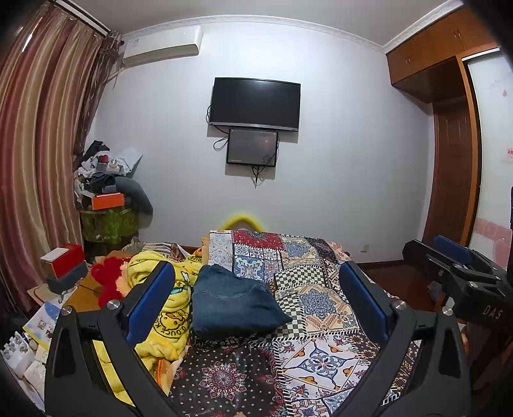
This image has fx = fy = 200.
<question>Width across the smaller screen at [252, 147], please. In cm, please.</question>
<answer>39.2 centimetres</answer>
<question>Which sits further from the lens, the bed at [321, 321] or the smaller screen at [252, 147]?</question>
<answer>The smaller screen</answer>
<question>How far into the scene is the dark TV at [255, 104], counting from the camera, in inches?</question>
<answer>55.2 inches</answer>
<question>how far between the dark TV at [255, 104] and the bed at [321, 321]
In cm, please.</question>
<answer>147.5 centimetres</answer>
